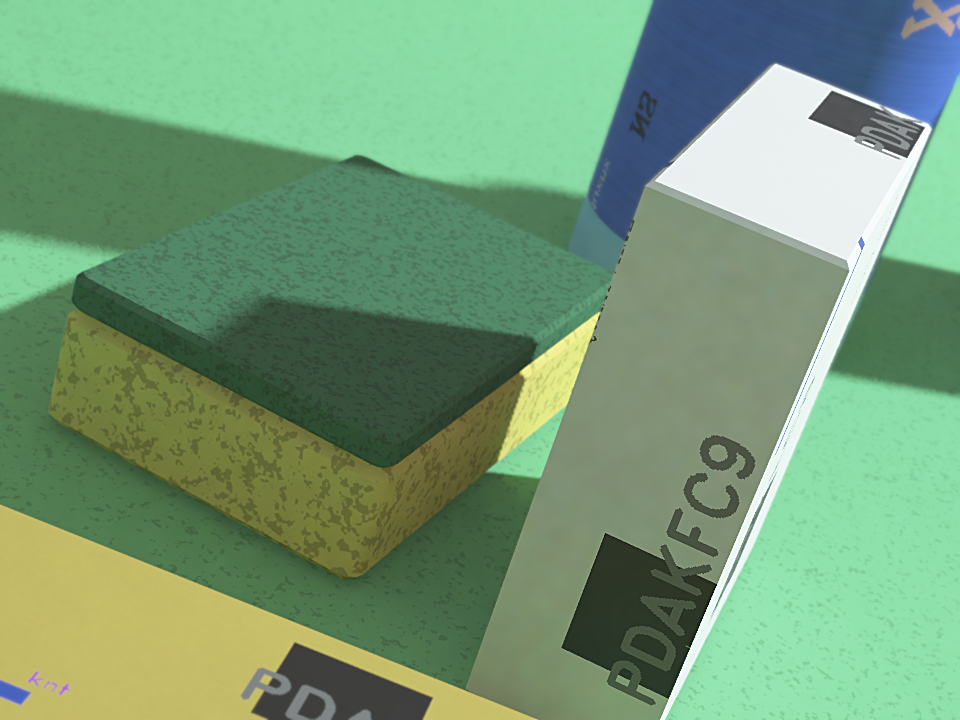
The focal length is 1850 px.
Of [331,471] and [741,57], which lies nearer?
[331,471]

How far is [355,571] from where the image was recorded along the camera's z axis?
28.0cm

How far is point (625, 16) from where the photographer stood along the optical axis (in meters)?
0.609

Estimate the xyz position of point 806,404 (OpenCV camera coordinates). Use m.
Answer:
(0.049, 0.007, 0.280)

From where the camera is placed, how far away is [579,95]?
1.713ft

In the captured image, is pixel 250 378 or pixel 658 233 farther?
pixel 250 378

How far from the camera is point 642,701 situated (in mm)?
256

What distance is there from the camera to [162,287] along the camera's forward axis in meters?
0.289

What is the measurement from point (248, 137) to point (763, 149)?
0.196m

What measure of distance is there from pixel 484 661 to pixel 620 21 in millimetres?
374

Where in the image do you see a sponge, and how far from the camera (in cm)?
[328, 356], 28.5 cm

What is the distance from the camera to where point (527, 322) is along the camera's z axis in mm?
316

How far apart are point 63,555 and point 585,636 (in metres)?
0.082

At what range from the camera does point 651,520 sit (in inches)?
9.69

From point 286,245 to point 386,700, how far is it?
0.132 metres

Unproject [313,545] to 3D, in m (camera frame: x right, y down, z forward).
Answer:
(-0.025, 0.028, 0.280)

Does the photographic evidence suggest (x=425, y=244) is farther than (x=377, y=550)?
Yes

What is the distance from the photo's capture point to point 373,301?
1.004ft
